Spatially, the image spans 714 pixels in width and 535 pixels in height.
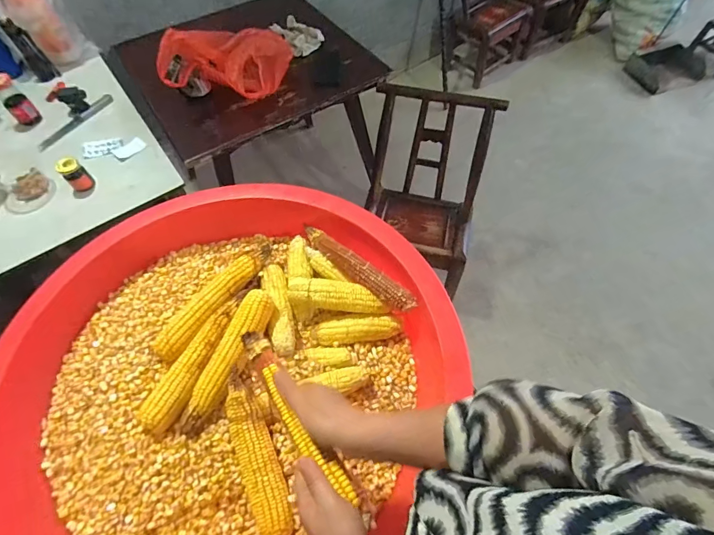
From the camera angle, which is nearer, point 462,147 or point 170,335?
point 170,335

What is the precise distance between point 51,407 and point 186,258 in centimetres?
31.3

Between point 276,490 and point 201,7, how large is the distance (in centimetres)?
158.5

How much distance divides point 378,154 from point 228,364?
889 mm

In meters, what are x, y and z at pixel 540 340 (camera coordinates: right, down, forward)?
(0.677, 0.268, 1.427)

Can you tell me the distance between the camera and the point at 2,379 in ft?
1.784

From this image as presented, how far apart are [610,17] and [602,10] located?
51mm

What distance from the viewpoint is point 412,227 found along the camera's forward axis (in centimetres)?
136.4

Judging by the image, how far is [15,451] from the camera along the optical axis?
53.6 centimetres

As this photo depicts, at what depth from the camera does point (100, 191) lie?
3.075 feet

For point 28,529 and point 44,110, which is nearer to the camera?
point 28,529

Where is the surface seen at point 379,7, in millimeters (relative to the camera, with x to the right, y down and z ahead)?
(104, -1184, 1764)

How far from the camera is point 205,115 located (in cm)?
111.5

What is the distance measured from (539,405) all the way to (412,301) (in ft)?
0.981

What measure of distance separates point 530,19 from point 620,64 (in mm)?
590

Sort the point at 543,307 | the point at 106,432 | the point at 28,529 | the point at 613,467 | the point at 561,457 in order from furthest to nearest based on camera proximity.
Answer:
1. the point at 543,307
2. the point at 106,432
3. the point at 28,529
4. the point at 561,457
5. the point at 613,467

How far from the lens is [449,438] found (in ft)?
1.128

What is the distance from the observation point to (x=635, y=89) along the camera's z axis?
5.915 feet

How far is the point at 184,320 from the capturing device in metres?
0.639

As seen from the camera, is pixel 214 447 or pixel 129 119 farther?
pixel 129 119

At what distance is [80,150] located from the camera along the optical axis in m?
1.002

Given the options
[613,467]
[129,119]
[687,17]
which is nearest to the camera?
[613,467]

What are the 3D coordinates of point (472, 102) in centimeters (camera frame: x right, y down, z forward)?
(32.7, -46.6, 109.5)
